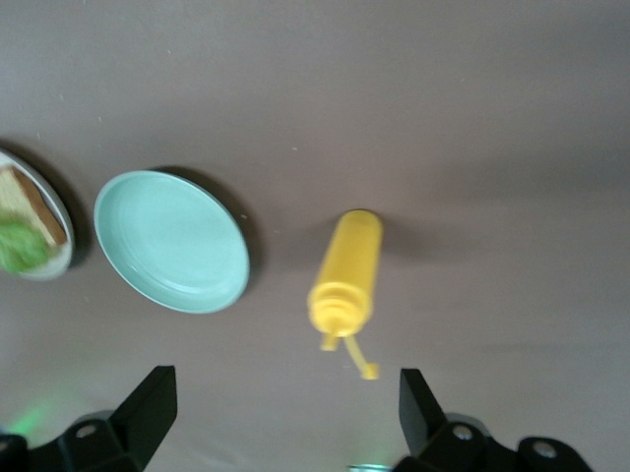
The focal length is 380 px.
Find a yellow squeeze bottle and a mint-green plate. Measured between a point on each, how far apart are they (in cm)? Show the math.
Yellow squeeze bottle: pixel (340, 297), depth ~ 29.1 cm
Mint-green plate: pixel (169, 238), depth ~ 48.2 cm
Difference across the image ~ 20.9 cm
Depth difference = 48.2 - 29.1 = 19.1 cm
Total distance = sqrt(difference across the image**2 + depth difference**2) = sqrt(20.9**2 + 19.1**2) = 28.3 cm
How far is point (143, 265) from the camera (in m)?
0.516
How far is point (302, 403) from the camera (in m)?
0.602
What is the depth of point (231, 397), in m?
0.638
